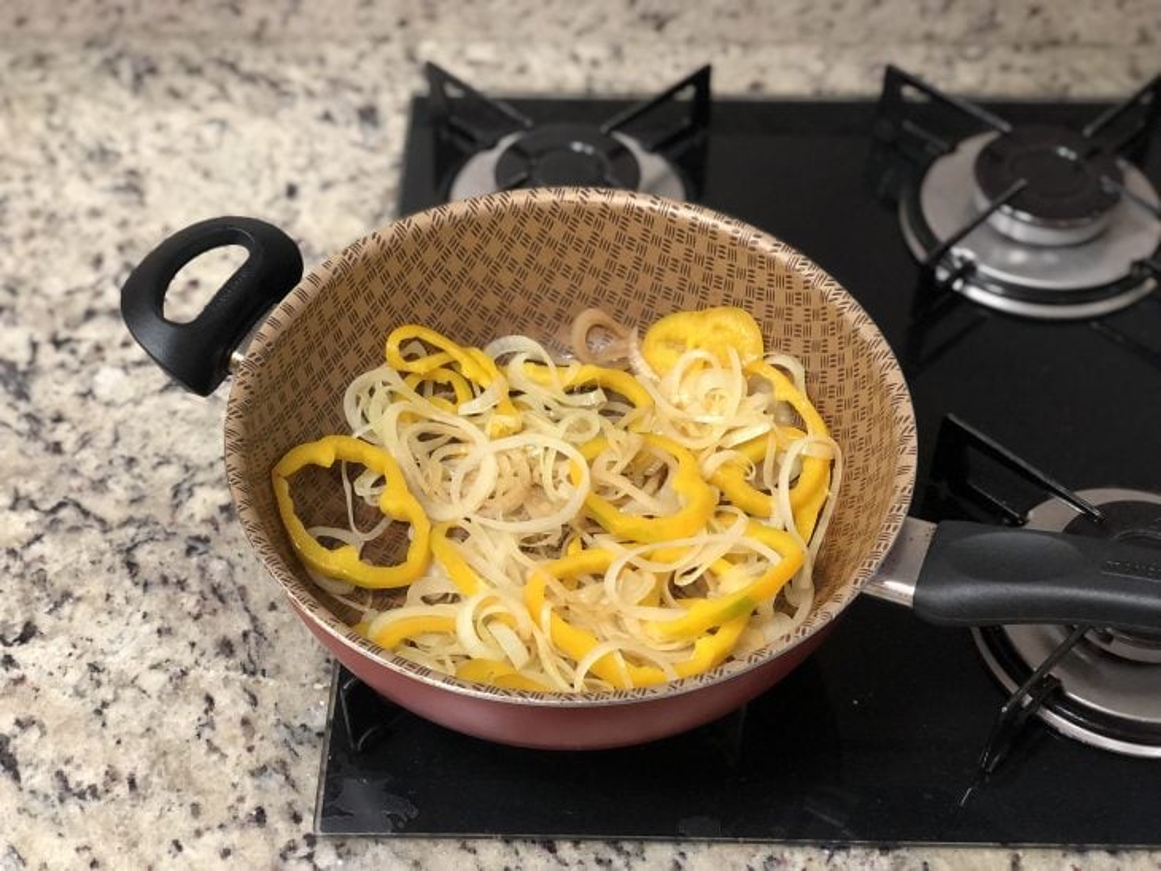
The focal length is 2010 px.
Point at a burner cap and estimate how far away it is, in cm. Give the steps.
Pixel: (566, 159)
Opposite edges: (497, 161), (636, 162)
Size in the image = √((636 − 497)² + (162 − 161)²) = 139 px
Actual size ≈ 7.1 cm
Depth = focal length × actual size ÷ size in the image = 2010 × 7.1 ÷ 139 = 102.7 cm
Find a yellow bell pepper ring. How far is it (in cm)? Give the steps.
Pixel: (616, 661)
Opposite edges: (525, 592), (716, 666)
Size in the image = √((716 − 525)² + (666 − 592)²) = 205 px
Actual size ≈ 8.1 cm
Depth = focal length × actual size ÷ size in the image = 2010 × 8.1 ÷ 205 = 79.4 cm
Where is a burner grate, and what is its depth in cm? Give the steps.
Pixel: (570, 147)
Opposite edges: (436, 143), (706, 143)
Size in the image = 706 − 436 = 270 px
Actual size ≈ 14.0 cm
Depth = focal length × actual size ÷ size in the image = 2010 × 14.0 ÷ 270 = 104.2 cm
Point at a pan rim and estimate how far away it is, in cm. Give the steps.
Pixel: (592, 698)
Opposite edges: (229, 460), (916, 445)
Size in the image = √((916 − 229)² + (460 − 445)²) = 687 px
Actual size ≈ 26.8 cm
Depth = focal length × actual size ÷ size in the image = 2010 × 26.8 ÷ 687 = 78.4 cm
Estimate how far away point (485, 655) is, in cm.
81.2
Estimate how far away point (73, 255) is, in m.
1.02
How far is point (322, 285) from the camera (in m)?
0.86
